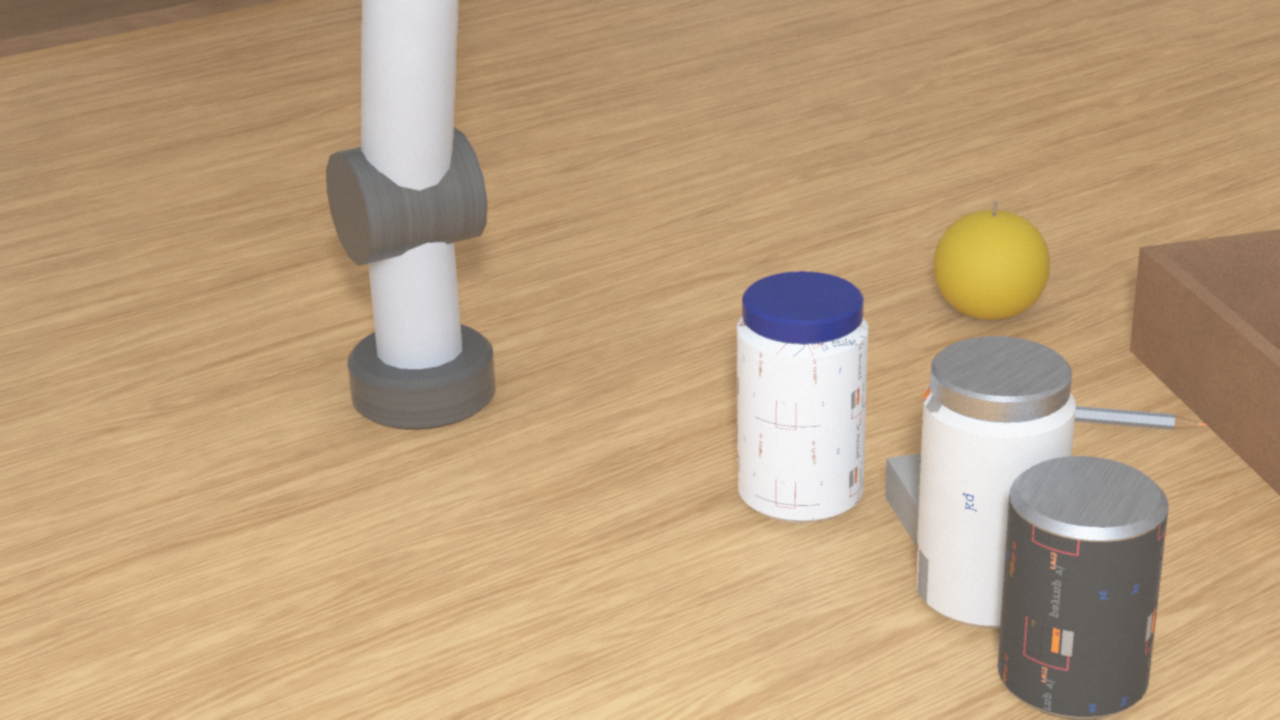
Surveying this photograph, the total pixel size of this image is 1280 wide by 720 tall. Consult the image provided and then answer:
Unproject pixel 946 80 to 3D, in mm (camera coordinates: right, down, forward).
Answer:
(280, -255, 1779)

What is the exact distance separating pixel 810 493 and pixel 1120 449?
8.32 inches

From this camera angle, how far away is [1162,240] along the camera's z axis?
145.0 cm

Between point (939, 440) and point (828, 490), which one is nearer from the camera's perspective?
point (939, 440)

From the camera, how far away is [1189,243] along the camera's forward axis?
4.140 ft

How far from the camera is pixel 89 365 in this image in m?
1.317

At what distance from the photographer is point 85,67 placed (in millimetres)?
1882

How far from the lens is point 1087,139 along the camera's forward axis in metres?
1.638

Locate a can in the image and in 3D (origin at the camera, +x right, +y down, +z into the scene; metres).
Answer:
(1081, 586), at (0.206, 0.106, 0.909)

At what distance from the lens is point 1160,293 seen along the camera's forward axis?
1239 mm

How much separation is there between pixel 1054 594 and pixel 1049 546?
0.026 meters

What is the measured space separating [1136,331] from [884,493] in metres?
0.249

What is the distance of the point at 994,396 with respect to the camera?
955mm

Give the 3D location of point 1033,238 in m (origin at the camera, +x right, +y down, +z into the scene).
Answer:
(0.264, -0.081, 1.308)

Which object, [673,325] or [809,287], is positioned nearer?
[809,287]

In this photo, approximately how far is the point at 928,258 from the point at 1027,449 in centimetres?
48.6

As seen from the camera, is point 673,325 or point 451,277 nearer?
point 451,277

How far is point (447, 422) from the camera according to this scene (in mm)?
1222
